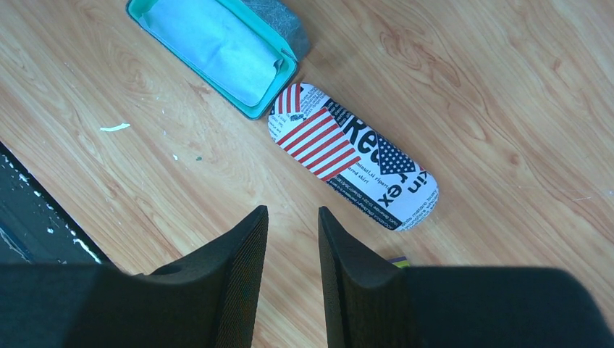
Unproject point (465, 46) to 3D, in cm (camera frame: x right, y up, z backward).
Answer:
(13.9, 10.8, -26.6)

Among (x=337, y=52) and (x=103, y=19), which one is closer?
(x=337, y=52)

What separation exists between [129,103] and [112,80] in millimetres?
28

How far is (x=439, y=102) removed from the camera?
10.79 inches

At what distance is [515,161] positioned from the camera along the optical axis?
271mm

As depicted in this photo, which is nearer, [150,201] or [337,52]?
[337,52]

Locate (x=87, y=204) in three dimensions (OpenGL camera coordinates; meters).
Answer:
(-0.233, -0.035, -0.333)

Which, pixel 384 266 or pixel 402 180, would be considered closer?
pixel 384 266

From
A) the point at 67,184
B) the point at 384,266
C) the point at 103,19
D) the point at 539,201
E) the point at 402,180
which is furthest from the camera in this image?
the point at 67,184

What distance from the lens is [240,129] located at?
0.301 metres

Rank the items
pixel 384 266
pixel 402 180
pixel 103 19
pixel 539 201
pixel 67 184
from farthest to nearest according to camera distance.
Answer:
pixel 67 184 > pixel 103 19 > pixel 539 201 > pixel 402 180 > pixel 384 266

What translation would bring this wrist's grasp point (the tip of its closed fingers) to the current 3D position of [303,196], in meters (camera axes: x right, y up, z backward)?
(0.006, -0.003, -0.151)

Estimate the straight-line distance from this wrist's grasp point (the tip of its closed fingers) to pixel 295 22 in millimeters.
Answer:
130

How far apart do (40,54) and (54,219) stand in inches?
6.88

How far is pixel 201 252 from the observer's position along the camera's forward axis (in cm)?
8.8

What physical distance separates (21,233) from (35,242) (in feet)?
0.064

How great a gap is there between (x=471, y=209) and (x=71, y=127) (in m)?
0.407

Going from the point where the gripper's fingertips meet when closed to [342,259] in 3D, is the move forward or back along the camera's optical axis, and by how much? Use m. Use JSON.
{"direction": "back", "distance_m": 0.065}

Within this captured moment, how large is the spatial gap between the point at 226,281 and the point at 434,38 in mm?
275

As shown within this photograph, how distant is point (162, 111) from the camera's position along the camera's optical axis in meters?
0.309

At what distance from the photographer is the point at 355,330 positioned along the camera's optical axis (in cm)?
5.8

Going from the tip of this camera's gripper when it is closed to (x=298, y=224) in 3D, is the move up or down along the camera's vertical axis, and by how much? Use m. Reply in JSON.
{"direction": "down", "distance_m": 0.031}

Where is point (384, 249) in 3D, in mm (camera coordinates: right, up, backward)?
(77, -73, -296)

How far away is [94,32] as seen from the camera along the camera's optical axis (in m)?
0.308

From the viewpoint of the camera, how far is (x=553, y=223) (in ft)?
0.896

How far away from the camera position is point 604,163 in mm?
262

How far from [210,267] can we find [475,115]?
271 millimetres
